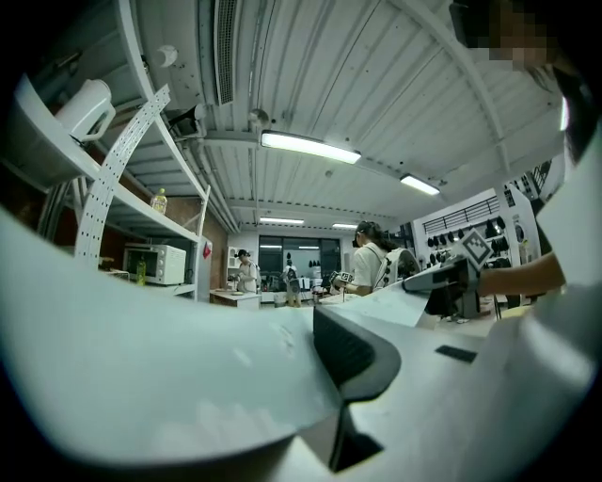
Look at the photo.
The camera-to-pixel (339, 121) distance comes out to 1.44m.
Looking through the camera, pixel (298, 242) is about 4.72m away.
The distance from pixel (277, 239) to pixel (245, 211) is 1.38m.
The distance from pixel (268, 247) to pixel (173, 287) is 3.86m.
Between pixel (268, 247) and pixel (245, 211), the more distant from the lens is pixel (268, 247).
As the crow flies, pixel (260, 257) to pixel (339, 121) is 4.09m.
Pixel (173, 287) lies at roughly 0.74m from the camera.
